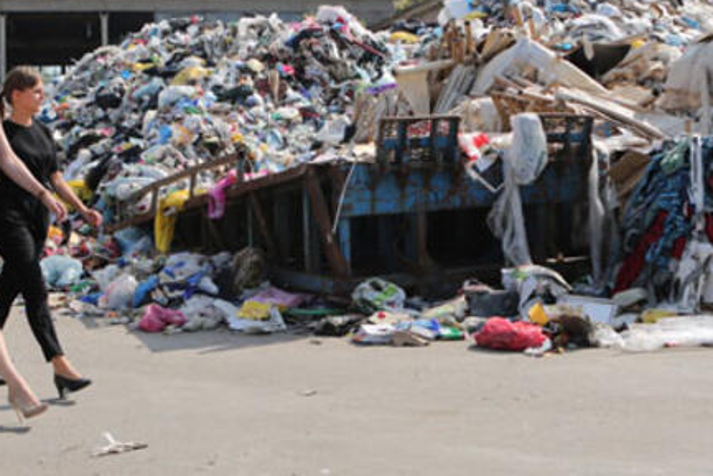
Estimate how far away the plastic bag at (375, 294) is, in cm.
707.0
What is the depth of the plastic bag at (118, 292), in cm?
822.7
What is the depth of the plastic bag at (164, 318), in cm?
733.2
